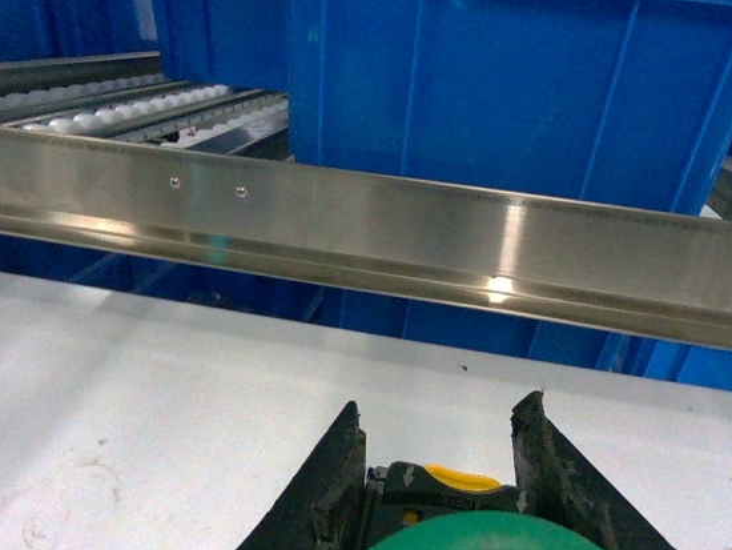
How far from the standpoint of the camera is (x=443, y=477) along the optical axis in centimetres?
9.4

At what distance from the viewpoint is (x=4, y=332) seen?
518 millimetres

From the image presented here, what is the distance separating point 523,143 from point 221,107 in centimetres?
60.6

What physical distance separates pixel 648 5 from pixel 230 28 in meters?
0.706

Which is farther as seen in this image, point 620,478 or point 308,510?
point 620,478

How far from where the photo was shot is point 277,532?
6.7 cm

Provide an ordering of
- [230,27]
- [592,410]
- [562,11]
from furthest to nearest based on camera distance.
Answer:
[230,27] > [592,410] > [562,11]

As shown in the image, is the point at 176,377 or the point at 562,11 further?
the point at 176,377

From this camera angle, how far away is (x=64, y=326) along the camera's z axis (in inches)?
20.67

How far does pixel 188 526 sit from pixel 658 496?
34.6cm

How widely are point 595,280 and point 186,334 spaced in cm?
37.1

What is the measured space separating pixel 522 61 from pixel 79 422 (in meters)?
0.431

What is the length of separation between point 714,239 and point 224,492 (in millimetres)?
393

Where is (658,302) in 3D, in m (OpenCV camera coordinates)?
(0.227, 0.022, 0.402)

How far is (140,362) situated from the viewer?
0.488 metres

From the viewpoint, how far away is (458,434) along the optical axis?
1.406 feet

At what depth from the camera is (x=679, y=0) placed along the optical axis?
12.84 inches

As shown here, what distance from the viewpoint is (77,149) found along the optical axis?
44.5 centimetres

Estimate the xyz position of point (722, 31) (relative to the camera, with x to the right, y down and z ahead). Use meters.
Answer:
(0.224, -0.154, 0.330)

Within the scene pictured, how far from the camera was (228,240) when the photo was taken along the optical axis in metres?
0.455

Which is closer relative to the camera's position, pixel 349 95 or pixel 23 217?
pixel 349 95

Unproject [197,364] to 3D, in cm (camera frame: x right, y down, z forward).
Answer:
(-15.2, 8.1, 48.7)

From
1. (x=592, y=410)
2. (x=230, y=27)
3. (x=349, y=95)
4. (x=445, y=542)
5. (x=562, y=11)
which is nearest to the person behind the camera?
(x=445, y=542)
